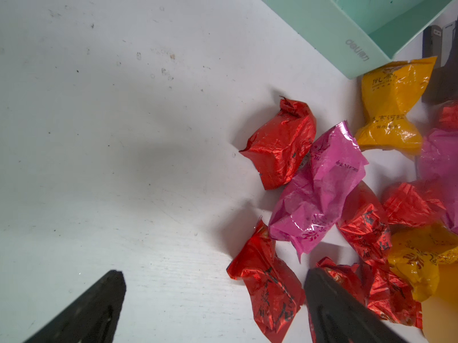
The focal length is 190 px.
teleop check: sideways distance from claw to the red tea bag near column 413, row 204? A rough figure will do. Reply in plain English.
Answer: Just about 0.22 m to the right.
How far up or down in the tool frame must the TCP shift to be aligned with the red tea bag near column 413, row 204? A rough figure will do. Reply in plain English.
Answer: It's 0.04 m down.
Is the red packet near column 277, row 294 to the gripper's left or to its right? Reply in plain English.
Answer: I'm going with right.
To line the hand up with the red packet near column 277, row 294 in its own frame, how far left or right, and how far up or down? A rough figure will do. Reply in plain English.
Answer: You'd move 0.05 m to the right and 0.06 m down.
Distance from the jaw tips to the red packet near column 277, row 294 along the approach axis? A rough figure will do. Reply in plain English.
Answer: Looks like 0.03 m.
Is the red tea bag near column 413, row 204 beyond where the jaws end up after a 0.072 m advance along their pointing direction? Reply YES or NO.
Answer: YES
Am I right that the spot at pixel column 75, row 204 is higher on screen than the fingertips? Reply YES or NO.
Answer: YES.
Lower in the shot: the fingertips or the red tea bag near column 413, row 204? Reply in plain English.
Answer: In the shot, the fingertips appear lower than the red tea bag near column 413, row 204.
